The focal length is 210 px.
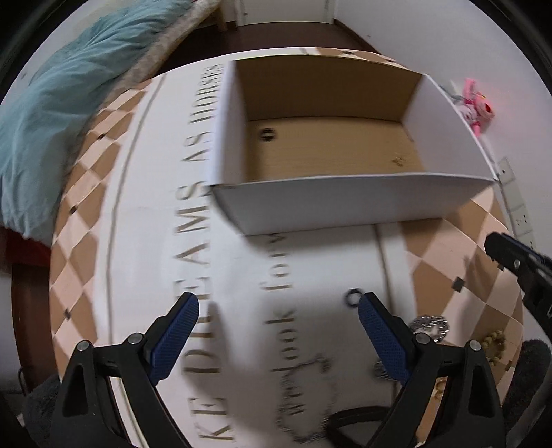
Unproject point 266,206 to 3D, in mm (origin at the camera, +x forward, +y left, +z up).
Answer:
(102, 5, 13)

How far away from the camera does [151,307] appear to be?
131 millimetres

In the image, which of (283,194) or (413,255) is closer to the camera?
(283,194)

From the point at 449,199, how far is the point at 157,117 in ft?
0.98

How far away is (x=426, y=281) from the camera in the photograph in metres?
0.13

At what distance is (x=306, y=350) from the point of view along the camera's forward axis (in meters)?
0.12

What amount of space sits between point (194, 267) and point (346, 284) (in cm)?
10.5

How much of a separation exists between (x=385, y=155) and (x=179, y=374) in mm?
246

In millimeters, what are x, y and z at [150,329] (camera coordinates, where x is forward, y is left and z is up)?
(73, 55, -41)

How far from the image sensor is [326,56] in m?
0.12

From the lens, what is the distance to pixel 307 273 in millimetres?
137

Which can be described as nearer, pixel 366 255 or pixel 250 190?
pixel 250 190

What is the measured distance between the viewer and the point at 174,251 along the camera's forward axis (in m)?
0.14

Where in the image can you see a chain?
(428, 326)

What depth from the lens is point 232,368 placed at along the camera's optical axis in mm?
118

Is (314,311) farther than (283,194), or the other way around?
(314,311)

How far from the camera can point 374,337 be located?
86mm

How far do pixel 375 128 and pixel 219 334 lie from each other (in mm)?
223
